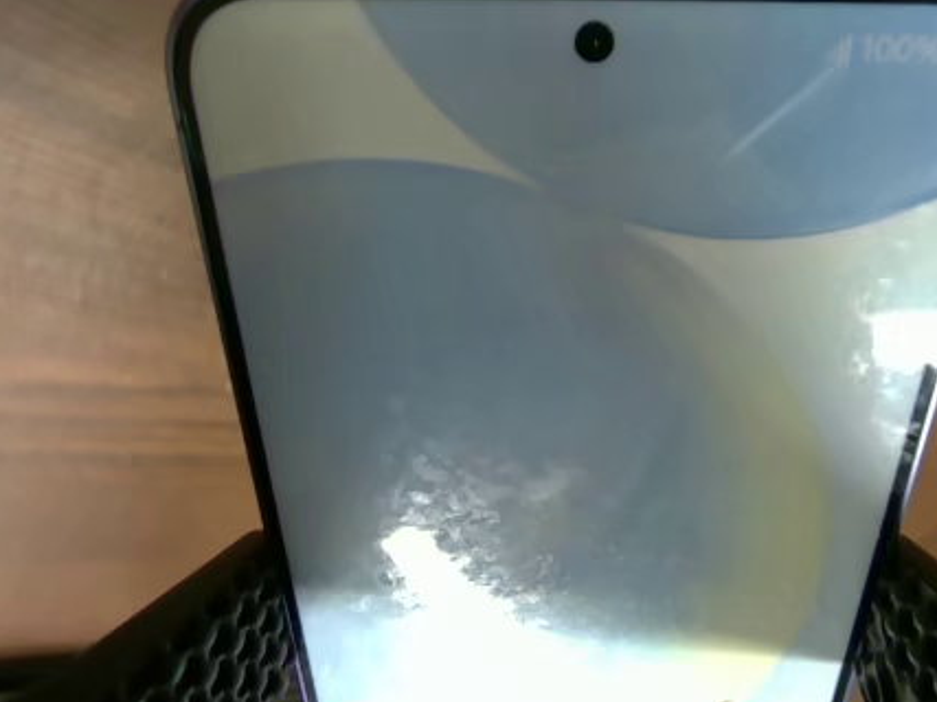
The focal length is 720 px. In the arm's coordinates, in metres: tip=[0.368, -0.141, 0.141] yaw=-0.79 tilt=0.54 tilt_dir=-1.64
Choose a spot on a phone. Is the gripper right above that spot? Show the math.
Phone: pixel (593, 198)
Where the gripper would land: (548, 576)
Offset right in the picture: about 0.009 m
Offset up in the picture: about 0.052 m
Picture right, in the arm's axes = (cos(yaw), sin(yaw)) = (cos(-0.79), sin(-0.79)) = (0.704, -0.710)
Picture up, in the arm's axes = (-sin(yaw), cos(yaw)) = (0.710, 0.704)
Move = offset right * picture right + offset up * picture up = 0.009 * (0.704, -0.710) + 0.052 * (0.710, 0.704) = (0.043, 0.030) m
Target = tip + move = (0.368, -0.141) + (0.043, 0.030) = (0.411, -0.111) m
Length of the move = sqrt(0.043^2 + 0.030^2) = 0.052 m
Lined up (within 0.02 m)? 0.052 >= 0.02, so no
